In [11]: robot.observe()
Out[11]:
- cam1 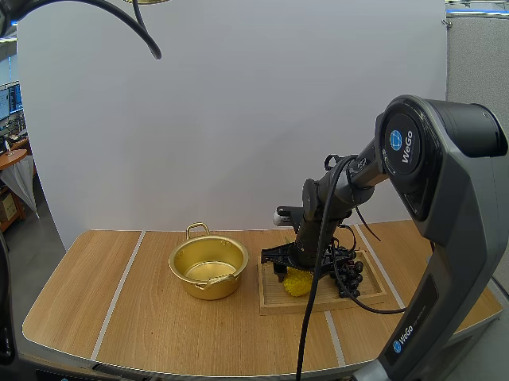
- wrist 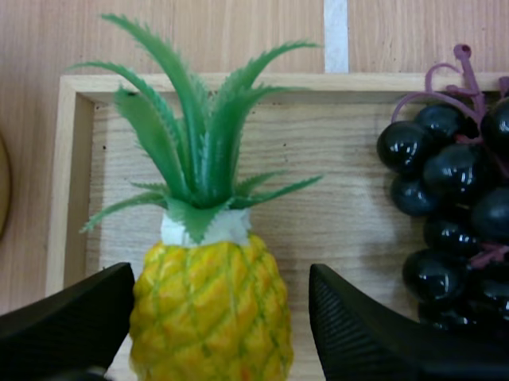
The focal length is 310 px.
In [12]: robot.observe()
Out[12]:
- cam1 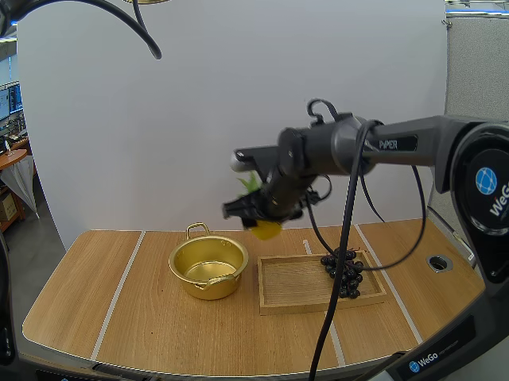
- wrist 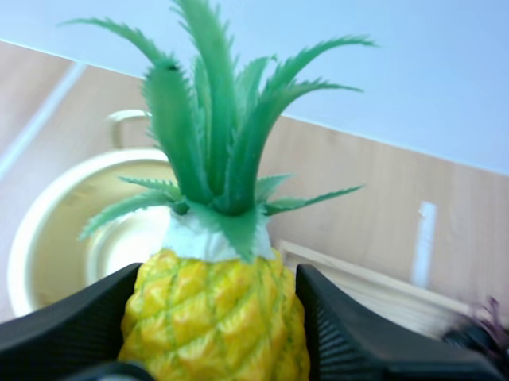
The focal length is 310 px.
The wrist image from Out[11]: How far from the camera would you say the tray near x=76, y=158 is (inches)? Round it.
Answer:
About 6 in.
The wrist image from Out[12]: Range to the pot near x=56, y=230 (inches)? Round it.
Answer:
10 in from the camera.
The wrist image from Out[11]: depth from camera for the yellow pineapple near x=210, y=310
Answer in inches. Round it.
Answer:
About 3 in.
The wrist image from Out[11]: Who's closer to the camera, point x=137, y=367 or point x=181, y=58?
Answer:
Point x=137, y=367 is nearer the lens.
